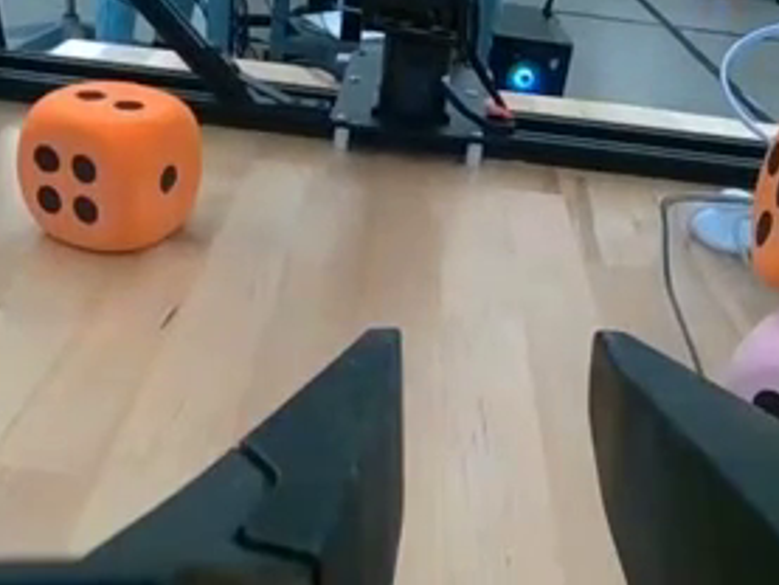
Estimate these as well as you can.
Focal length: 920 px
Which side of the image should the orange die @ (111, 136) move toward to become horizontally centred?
right
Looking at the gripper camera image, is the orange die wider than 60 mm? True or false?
true
